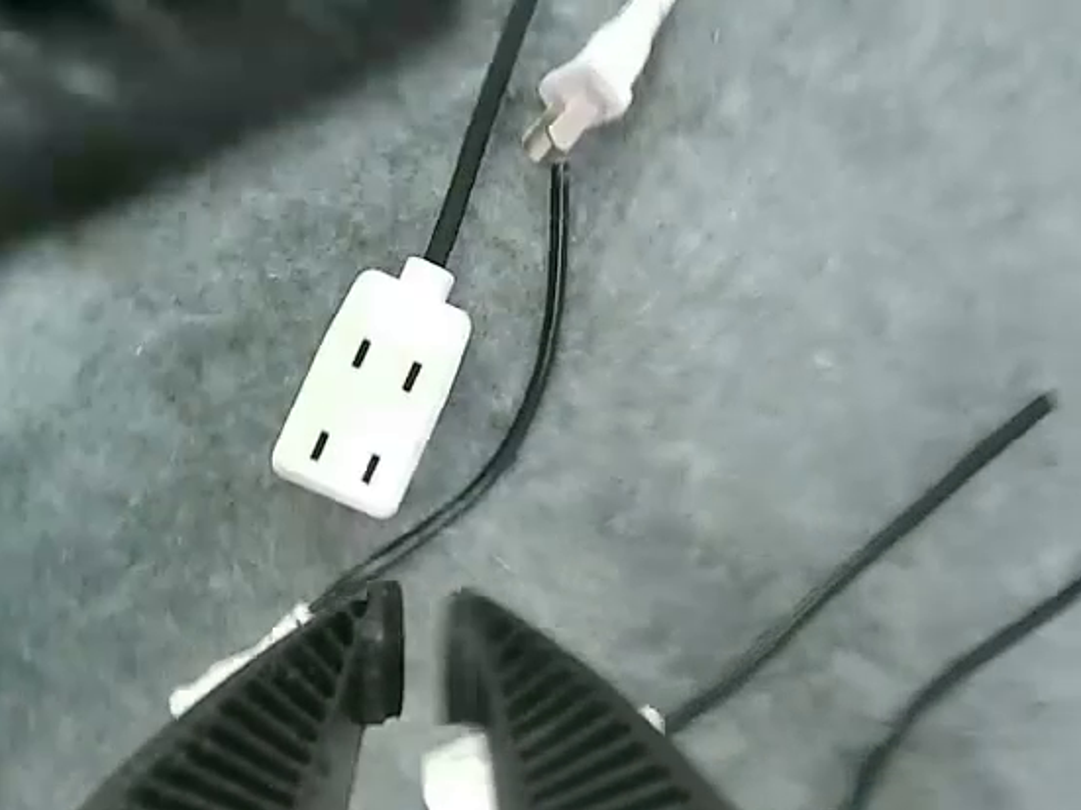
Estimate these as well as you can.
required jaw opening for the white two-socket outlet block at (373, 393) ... 3.0cm
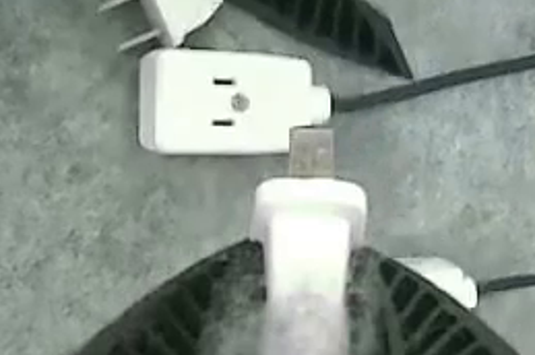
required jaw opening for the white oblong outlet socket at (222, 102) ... 3.0cm
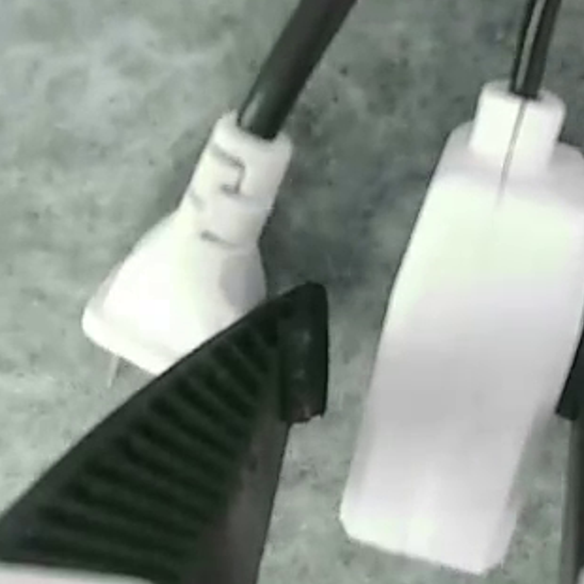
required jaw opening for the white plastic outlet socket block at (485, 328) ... 2.4cm
